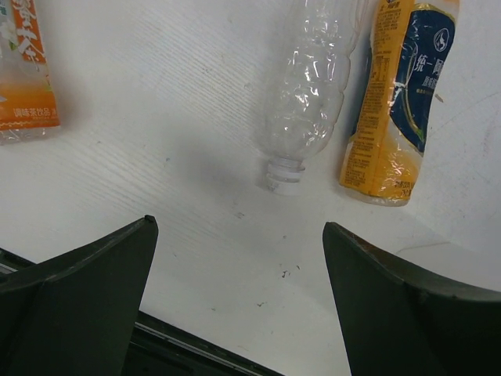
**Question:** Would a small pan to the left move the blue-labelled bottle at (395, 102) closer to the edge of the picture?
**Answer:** Yes

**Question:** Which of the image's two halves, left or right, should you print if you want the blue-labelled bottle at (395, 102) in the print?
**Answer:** Right

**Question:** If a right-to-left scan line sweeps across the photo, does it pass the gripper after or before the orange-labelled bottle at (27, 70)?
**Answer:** Before

